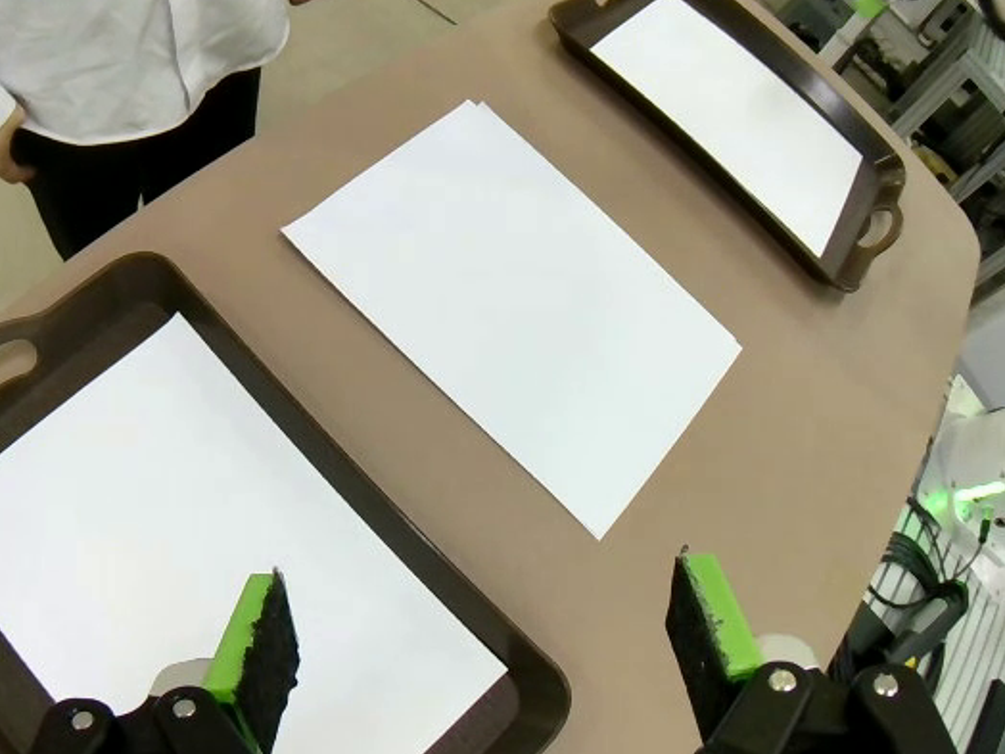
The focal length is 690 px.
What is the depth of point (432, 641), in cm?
38.3
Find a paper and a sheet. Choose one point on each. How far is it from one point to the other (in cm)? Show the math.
Paper: at (476, 258), depth ≈ 49.7 cm
Sheet: at (681, 62), depth ≈ 65.1 cm
Offset in the image plane ≈ 32.8 cm
Depth offset = 65.1 - 49.7 = 15.4 cm
Straight-line distance = sqrt(offset in the image plane^2 + depth offset^2) = sqrt(32.8^2 + 15.4^2) = 36.2 cm
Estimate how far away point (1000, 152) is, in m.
1.454
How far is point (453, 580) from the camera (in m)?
0.382
